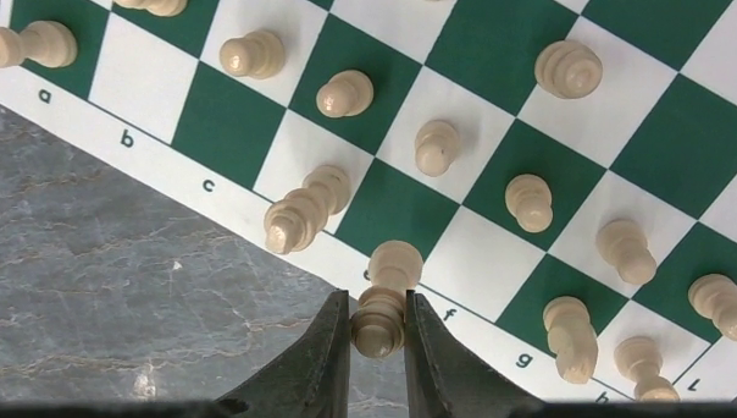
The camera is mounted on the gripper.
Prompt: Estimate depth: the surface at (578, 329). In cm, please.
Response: 18.1 centimetres

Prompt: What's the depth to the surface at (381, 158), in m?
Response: 0.197 metres

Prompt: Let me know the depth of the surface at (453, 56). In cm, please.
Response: 18.1 centimetres

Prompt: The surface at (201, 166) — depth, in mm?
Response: 213 millimetres

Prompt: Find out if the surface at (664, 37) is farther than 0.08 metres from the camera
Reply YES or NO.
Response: YES

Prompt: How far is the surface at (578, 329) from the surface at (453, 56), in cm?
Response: 10.4 centimetres

